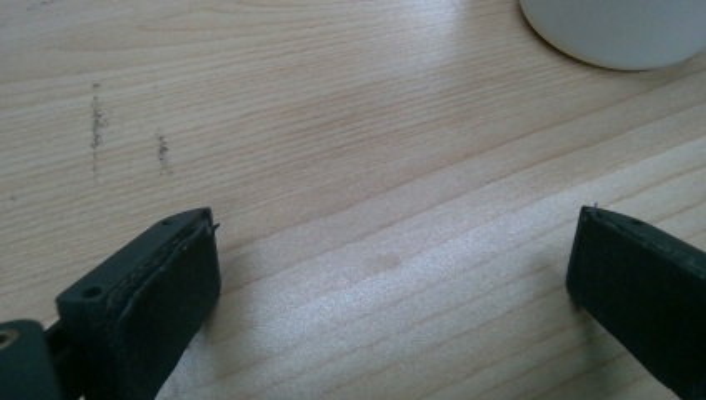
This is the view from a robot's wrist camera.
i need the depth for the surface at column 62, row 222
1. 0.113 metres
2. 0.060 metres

1. 0.113 metres

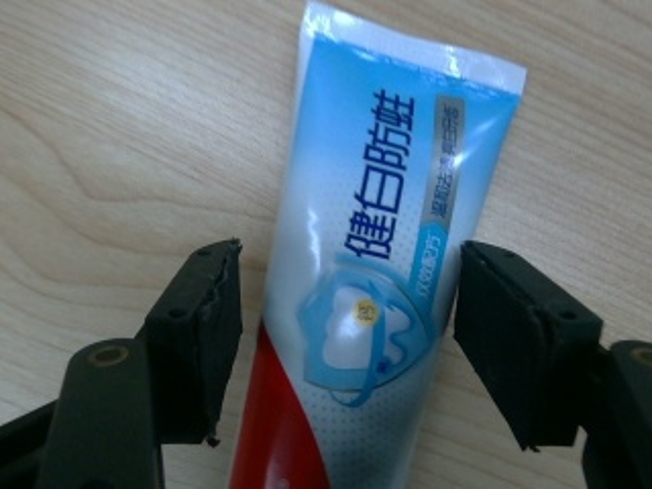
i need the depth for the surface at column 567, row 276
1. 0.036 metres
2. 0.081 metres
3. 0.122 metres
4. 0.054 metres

3. 0.122 metres

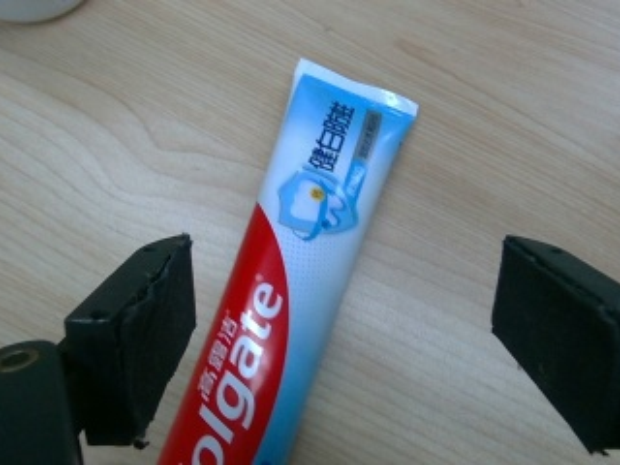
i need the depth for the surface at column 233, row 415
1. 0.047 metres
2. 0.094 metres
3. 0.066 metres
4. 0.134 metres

4. 0.134 metres

